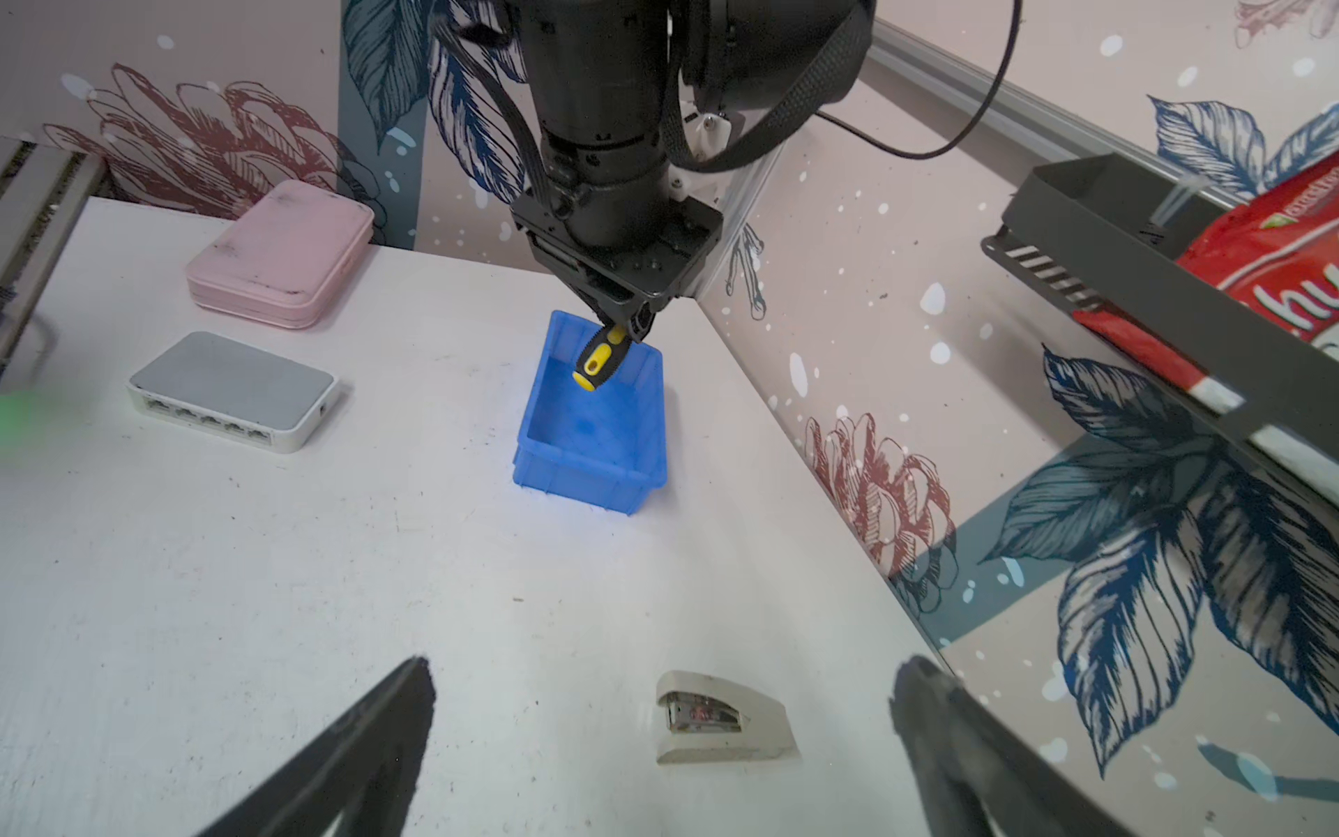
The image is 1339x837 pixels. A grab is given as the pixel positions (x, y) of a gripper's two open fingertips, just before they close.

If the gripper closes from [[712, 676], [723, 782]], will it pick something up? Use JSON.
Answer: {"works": true}

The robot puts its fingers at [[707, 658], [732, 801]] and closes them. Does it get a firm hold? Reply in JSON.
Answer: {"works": true}

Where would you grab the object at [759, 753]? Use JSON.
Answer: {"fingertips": [[699, 665], [729, 788]]}

